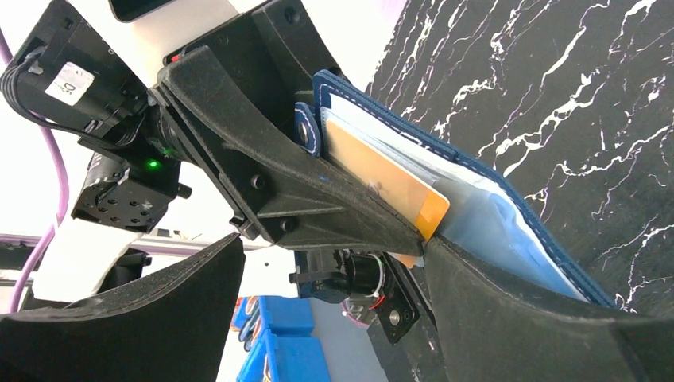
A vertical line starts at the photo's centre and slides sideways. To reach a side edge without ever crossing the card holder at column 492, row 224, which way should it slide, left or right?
Left.

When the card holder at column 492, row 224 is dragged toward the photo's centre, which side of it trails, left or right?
Right.

